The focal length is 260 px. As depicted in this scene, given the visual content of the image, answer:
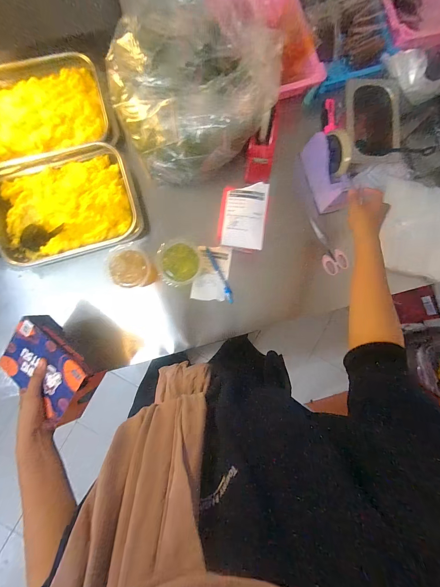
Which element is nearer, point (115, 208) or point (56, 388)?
point (56, 388)

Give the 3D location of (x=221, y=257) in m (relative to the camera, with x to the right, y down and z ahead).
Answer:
(0.004, -0.082, 0.592)

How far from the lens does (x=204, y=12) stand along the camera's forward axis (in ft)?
1.57

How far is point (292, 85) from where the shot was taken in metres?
0.56

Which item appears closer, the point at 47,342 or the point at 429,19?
the point at 47,342

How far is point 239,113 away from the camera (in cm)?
46.3

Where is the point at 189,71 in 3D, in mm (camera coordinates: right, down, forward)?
(-58, -426, 500)

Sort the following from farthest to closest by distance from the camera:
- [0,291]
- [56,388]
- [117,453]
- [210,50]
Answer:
[0,291], [210,50], [56,388], [117,453]

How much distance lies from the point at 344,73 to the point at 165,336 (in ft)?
3.00

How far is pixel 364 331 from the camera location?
406 millimetres

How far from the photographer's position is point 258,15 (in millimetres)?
453

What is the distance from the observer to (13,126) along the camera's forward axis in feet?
1.69

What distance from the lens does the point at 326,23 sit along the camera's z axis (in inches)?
23.25

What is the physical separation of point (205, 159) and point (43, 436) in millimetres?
571

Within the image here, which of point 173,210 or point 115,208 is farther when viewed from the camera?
point 173,210

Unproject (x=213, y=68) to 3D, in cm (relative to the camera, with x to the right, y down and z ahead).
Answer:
(-1.2, -43.7, 50.7)

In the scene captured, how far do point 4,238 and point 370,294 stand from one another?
0.71 meters

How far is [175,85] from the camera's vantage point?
1.595ft

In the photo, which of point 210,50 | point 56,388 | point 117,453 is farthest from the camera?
point 210,50

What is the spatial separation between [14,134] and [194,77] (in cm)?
37.5

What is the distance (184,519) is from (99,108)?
68.7 centimetres

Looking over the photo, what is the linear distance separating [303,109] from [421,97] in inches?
9.29

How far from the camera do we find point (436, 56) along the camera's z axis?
1.859 ft
